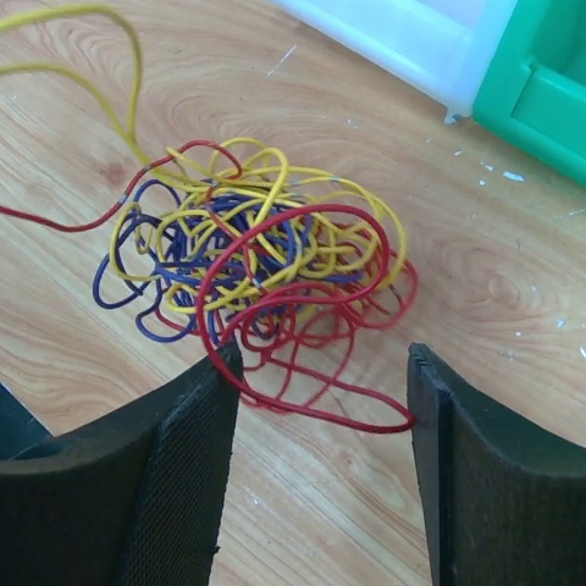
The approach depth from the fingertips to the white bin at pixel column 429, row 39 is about 125 millimeters.
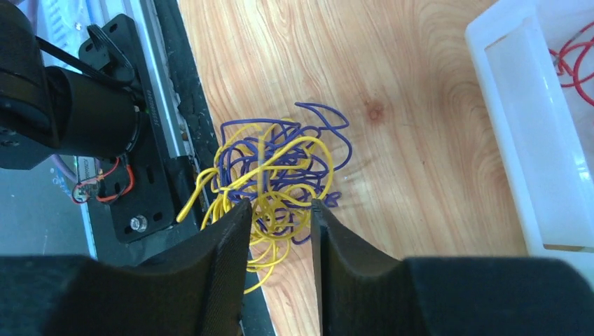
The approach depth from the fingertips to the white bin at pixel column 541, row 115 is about 12 millimeters.
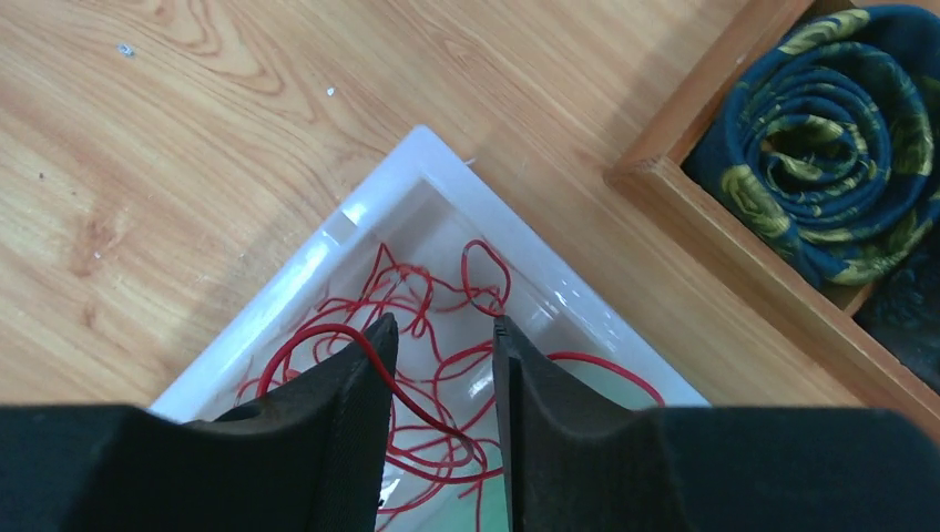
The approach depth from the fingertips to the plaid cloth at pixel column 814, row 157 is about 65 millimeters.
